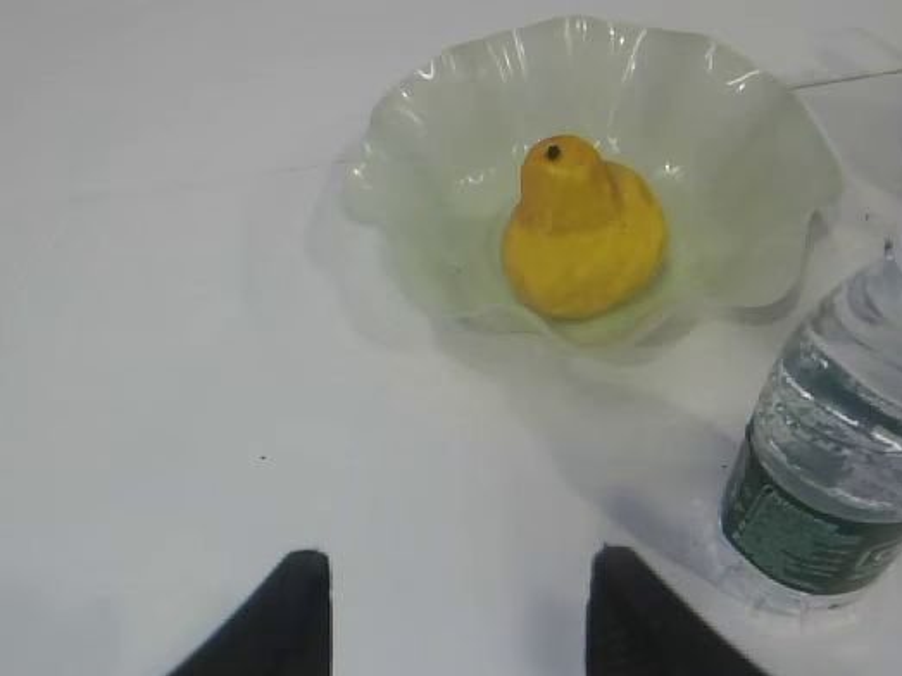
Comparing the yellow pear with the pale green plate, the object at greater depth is the pale green plate.
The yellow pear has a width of 6.7 centimeters.
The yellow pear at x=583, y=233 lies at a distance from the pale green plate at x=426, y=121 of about 12.6 centimeters.
